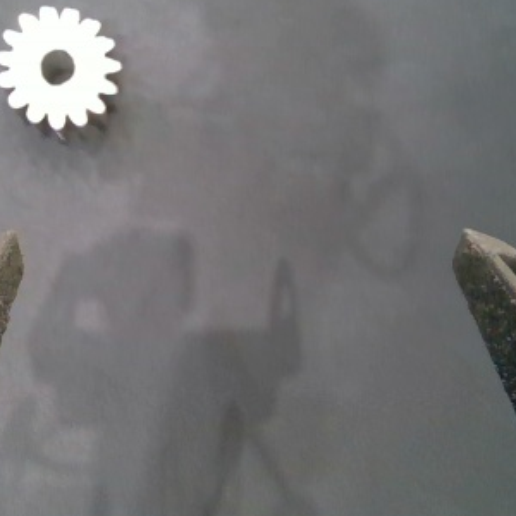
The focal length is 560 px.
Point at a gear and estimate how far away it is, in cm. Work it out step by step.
Location: (59, 64)
Edge pixels: (29, 119), (83, 20)
Size in the image = √((83 - 29)² + (119 - 20)²) = 113 px
Physical size ≈ 4.8 cm
Depth = focal length × physical size / size in the image = 560 × 4.8 / 113 = 23.8 cm
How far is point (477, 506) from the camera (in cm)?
30.3
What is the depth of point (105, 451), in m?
0.279
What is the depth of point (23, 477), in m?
0.276
